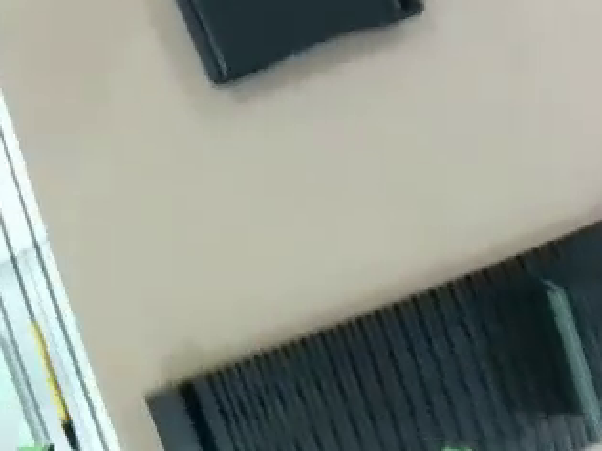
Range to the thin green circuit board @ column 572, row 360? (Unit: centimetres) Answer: 49.5 cm
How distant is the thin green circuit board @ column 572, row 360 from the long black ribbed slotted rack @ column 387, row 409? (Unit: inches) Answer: 6.0 in
